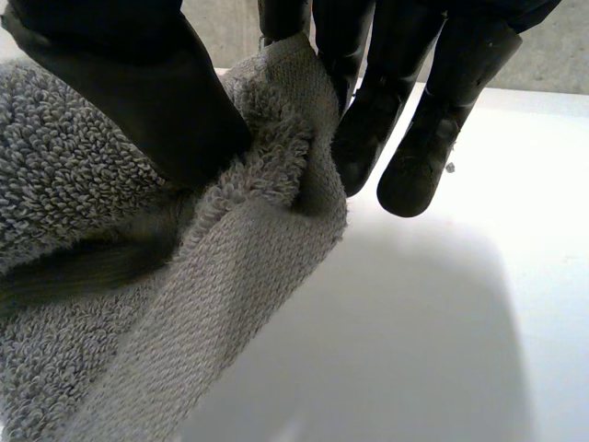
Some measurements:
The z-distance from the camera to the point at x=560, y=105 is 49.8 cm.
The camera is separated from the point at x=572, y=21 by 49.5 cm.
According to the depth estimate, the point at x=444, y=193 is 37.4 cm from the camera.
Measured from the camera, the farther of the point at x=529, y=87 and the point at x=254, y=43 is the point at x=254, y=43.
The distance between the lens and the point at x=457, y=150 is 42.9 cm.
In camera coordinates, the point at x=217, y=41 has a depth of 68.9 cm.
